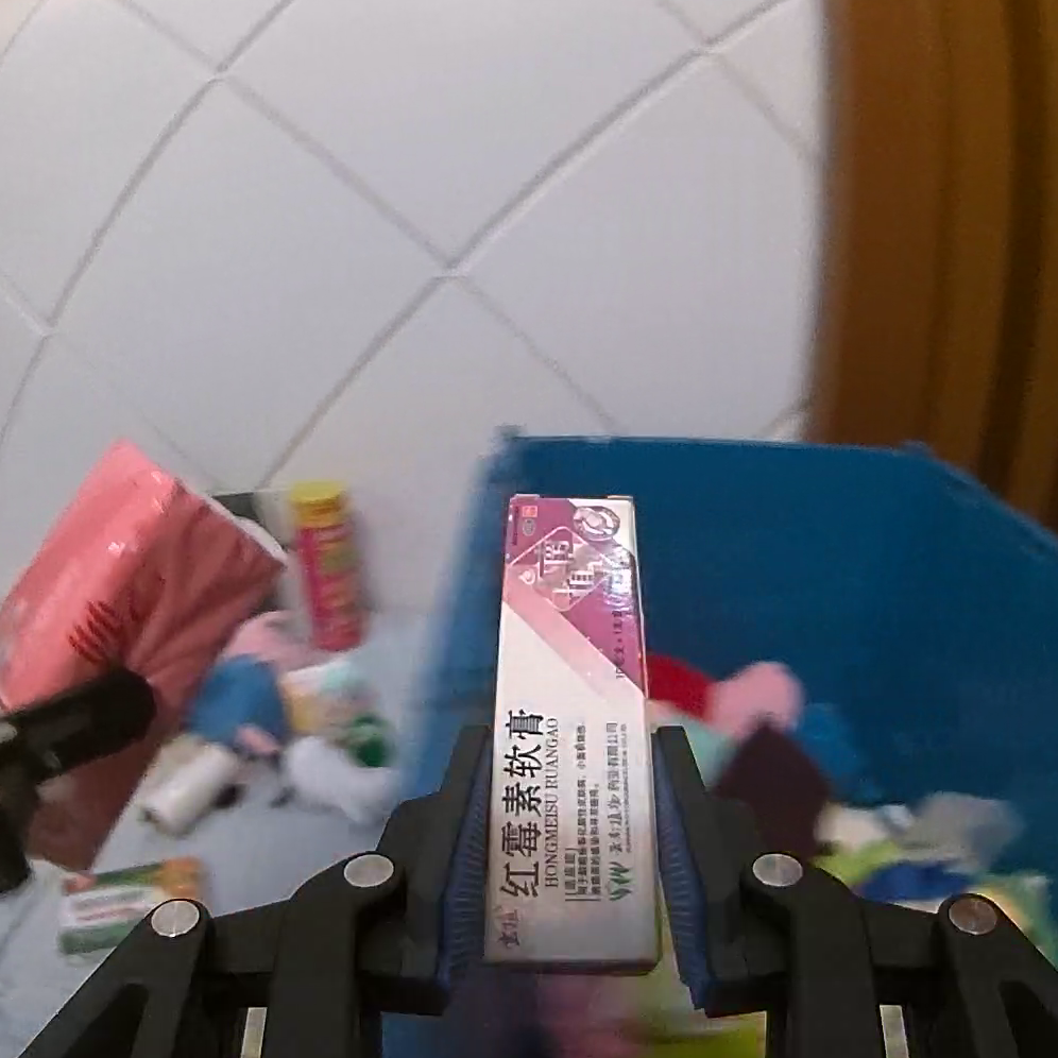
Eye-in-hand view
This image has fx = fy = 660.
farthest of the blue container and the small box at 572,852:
the blue container
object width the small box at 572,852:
1.2 inches
